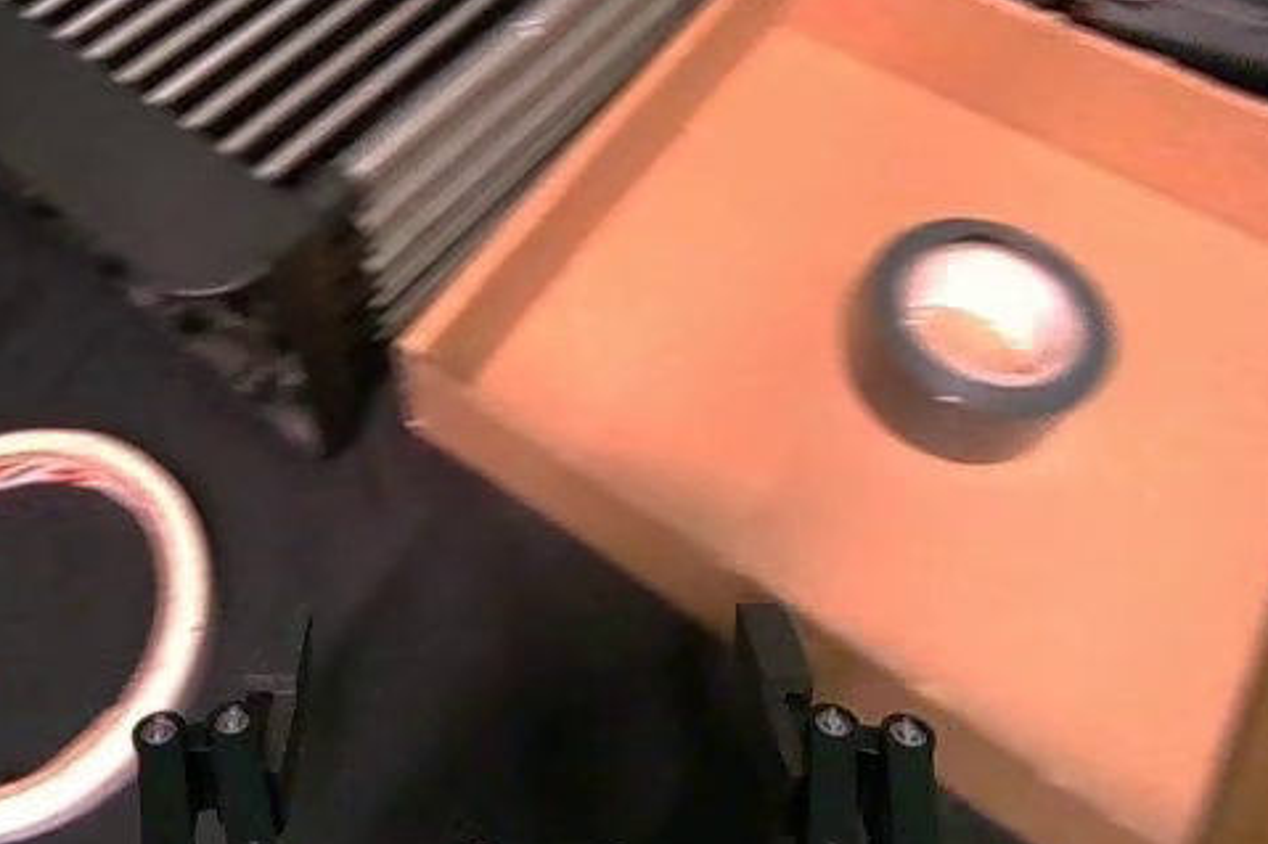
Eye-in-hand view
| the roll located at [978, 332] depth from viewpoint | 11.2 inches |
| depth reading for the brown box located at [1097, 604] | 9.5 inches |
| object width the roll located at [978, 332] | 2.3 inches |
